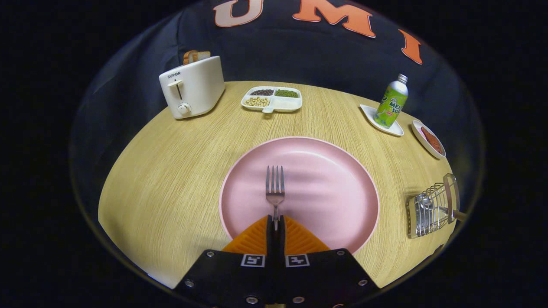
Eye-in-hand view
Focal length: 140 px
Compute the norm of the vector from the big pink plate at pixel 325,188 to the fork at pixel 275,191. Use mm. Close to 70 mm.
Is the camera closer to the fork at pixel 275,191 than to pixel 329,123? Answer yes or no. yes
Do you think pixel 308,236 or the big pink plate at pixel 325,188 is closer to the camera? pixel 308,236
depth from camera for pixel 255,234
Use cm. Around 10.0 cm.
